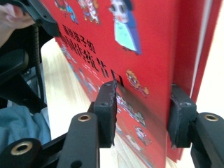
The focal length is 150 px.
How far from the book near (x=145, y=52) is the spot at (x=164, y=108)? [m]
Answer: 0.029 meters
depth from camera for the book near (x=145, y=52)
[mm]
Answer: 72 millimeters
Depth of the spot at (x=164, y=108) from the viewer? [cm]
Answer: 7.5 centimeters
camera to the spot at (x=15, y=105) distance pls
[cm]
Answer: 46.4 centimeters
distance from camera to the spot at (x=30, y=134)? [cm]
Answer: 38.8 centimeters
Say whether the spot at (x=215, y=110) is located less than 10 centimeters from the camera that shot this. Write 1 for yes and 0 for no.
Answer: 0
